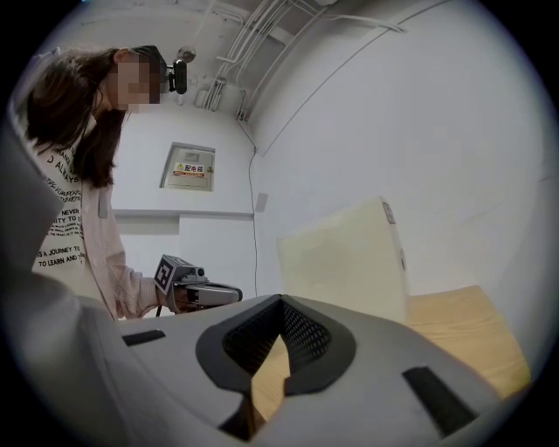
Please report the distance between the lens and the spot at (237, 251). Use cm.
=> 104.4 cm
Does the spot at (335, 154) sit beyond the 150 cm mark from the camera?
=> no
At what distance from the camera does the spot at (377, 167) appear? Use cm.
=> 47.9 cm
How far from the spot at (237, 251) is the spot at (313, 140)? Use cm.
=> 99.3 cm
